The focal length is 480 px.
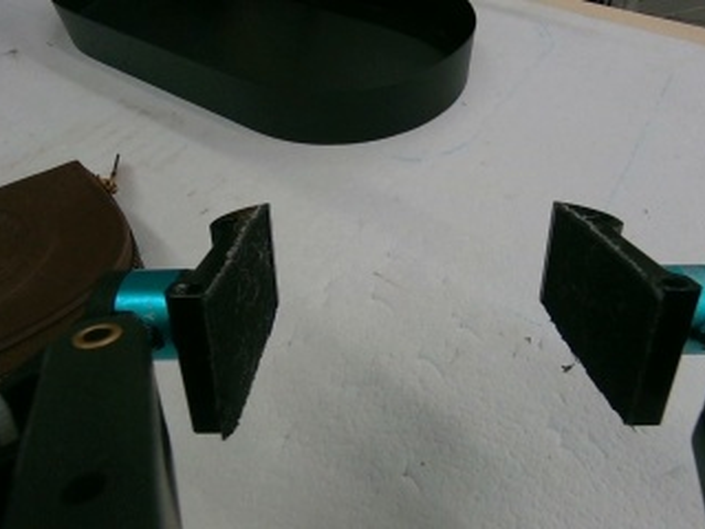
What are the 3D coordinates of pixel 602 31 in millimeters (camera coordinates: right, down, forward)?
(164, -152, 305)

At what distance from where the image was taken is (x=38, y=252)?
0.168m

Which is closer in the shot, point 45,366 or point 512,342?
point 45,366

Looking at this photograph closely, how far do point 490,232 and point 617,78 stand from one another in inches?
5.98

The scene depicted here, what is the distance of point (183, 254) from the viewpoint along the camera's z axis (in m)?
0.199

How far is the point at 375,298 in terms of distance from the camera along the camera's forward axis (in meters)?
0.179

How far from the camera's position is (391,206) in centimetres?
21.0

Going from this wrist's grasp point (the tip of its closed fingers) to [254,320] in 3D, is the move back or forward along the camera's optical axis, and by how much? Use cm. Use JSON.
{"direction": "back", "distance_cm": 1.7}

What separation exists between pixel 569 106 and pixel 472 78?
0.187 feet

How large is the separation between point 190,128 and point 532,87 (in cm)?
18.9

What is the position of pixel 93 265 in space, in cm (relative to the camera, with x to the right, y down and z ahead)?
(-8.6, 0.0, 16.3)

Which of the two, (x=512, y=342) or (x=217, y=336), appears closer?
(x=217, y=336)

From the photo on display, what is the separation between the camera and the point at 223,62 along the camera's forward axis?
299mm

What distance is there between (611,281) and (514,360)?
3.26 inches

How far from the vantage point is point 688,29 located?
309 mm

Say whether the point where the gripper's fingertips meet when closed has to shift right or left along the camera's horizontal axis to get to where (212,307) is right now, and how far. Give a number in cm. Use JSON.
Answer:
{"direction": "left", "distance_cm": 3.5}

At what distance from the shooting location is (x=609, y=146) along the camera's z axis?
0.753 ft

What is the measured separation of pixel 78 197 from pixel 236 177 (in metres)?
0.067

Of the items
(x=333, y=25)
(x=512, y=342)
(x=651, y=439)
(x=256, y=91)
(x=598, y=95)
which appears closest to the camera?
(x=651, y=439)

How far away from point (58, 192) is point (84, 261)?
1.68 inches

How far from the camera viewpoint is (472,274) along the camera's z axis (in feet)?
0.603

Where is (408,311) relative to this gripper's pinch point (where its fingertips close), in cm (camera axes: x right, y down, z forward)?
(0.7, 1.1, 6.3)

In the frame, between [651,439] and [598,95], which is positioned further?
[598,95]

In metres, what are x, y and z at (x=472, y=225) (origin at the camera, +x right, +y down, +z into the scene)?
(0.051, -0.016, 0.200)

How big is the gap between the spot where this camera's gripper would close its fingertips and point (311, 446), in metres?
0.065

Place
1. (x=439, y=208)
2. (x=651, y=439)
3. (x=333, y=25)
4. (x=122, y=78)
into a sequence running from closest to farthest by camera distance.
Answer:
1. (x=651, y=439)
2. (x=439, y=208)
3. (x=122, y=78)
4. (x=333, y=25)

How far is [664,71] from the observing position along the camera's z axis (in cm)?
27.1
